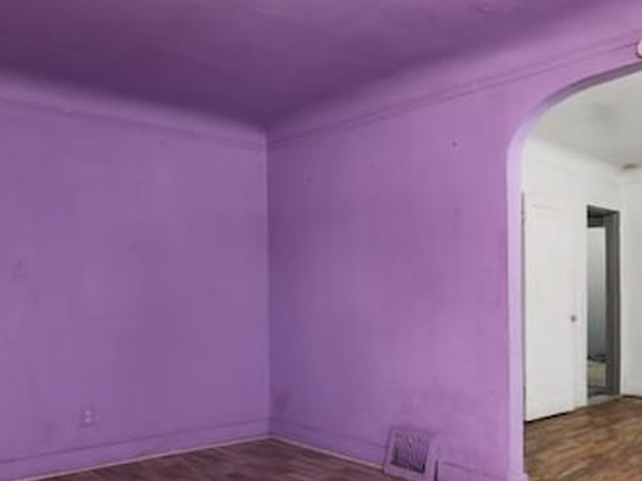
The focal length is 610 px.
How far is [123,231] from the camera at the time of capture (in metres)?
4.69

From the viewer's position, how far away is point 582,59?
3.20 m

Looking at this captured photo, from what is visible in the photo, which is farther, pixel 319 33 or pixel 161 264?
pixel 161 264

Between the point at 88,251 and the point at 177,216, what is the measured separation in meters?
0.74

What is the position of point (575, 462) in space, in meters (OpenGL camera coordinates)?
(1.87, -1.63, -4.19)

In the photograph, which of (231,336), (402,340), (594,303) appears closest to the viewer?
(402,340)

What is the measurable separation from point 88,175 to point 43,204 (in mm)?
378

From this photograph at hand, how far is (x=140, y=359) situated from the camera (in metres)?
4.67

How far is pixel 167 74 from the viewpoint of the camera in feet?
13.6

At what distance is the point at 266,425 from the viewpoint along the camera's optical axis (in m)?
5.25

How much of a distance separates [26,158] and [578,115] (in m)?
4.14

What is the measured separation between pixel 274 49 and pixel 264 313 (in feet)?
7.99

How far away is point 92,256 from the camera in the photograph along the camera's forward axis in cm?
454

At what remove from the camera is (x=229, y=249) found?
523 cm

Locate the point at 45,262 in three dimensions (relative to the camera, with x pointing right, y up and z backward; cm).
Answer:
(-189, -17, -435)

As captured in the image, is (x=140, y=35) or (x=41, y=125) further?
(x=41, y=125)

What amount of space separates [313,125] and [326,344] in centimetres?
174

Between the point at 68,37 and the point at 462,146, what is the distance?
2341mm

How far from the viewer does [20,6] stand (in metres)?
3.23

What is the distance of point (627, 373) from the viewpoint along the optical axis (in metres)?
6.92

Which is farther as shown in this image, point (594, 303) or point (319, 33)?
point (594, 303)

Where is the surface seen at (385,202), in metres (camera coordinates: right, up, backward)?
(0.47, 0.26, -4.33)

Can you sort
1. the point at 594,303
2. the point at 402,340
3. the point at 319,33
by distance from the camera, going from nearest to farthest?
the point at 319,33
the point at 402,340
the point at 594,303
